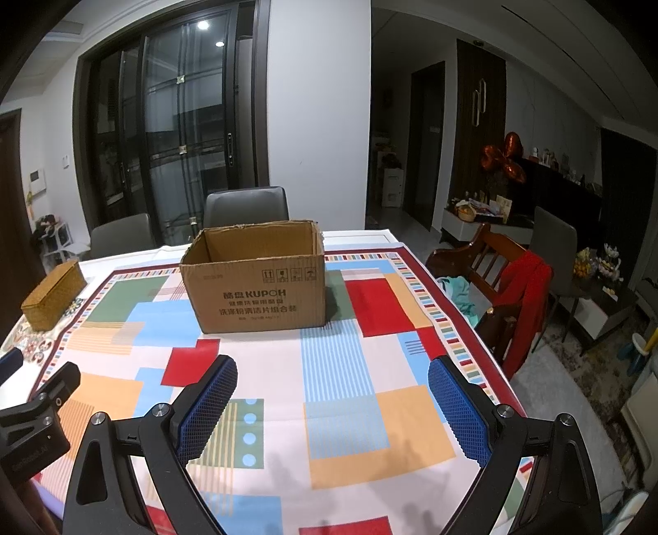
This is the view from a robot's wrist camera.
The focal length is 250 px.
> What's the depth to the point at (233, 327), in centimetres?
42.4 cm
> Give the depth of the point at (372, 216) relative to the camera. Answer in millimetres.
3231 mm
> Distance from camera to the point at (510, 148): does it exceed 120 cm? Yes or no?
yes
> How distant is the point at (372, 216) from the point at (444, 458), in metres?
3.209 m
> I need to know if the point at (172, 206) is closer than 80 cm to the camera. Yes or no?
no
